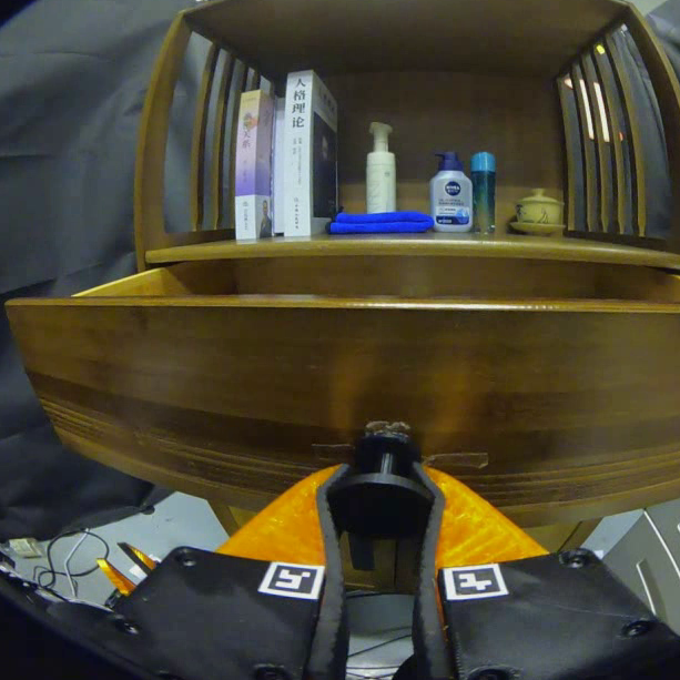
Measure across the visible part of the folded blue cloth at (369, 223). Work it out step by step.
True span ≈ 13.3 cm
Opposite edges: (329, 224), (432, 222)
Span in the image = √((432 − 329)² + (224 − 222)²) = 103 px
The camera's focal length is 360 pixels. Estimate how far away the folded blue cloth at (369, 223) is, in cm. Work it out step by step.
Depth = focal length × true span ÷ span in the image = 360 × 13.3 ÷ 103 = 46.5 cm
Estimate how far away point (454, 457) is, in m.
0.155
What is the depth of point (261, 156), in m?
0.396
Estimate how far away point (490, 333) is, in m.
0.134
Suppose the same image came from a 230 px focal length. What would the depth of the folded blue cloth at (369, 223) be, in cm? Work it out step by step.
Depth = focal length × true span ÷ span in the image = 230 × 13.3 ÷ 103 = 29.7 cm
